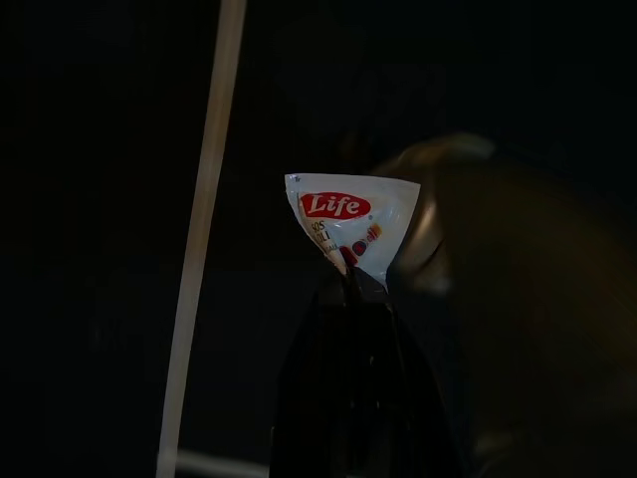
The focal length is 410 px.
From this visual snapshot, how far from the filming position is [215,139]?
534mm

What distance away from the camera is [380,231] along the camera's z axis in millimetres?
116

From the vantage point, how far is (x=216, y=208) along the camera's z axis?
1.789ft

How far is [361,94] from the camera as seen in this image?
1.786ft

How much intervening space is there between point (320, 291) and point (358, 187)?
0.136 ft

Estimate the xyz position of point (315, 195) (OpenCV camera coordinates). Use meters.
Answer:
(-0.002, -0.012, 0.119)

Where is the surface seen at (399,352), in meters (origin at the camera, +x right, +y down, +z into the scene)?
(0.016, 0.023, 0.079)

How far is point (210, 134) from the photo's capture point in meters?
0.532

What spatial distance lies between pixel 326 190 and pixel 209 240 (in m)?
0.457

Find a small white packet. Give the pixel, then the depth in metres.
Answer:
(354, 223), 0.114 metres

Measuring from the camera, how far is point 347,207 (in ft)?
0.380

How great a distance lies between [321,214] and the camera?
11.5cm

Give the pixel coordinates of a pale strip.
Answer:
(199, 240)

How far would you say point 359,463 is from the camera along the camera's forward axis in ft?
0.223
